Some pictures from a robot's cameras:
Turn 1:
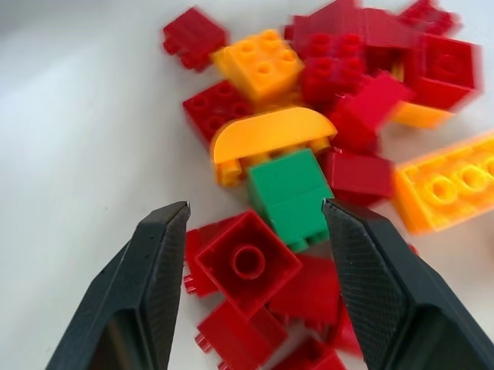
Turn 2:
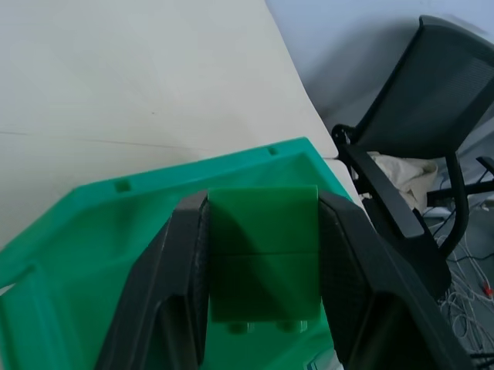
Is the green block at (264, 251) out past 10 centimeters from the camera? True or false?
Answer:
false
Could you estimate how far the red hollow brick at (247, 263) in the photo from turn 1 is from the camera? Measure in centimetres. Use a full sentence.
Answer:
The depth of the red hollow brick at (247, 263) in the photo from turn 1 is 12.2 centimeters.
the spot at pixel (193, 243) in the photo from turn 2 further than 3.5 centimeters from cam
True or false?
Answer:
true
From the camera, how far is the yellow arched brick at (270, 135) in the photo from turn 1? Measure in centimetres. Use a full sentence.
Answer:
The camera is separated from the yellow arched brick at (270, 135) in the photo from turn 1 by 14.1 centimeters.
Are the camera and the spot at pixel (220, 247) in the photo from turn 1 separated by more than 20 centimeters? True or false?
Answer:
false
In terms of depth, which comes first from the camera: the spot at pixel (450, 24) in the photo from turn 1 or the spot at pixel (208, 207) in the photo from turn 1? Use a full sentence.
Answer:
Of the spot at pixel (450, 24) in the photo from turn 1 and the spot at pixel (208, 207) in the photo from turn 1, the one in front from the camera's view is the spot at pixel (208, 207) in the photo from turn 1.
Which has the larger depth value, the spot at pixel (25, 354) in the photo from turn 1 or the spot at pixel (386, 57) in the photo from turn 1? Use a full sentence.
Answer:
Of the two, the spot at pixel (25, 354) in the photo from turn 1 and the spot at pixel (386, 57) in the photo from turn 1, the farther is the spot at pixel (386, 57) in the photo from turn 1.
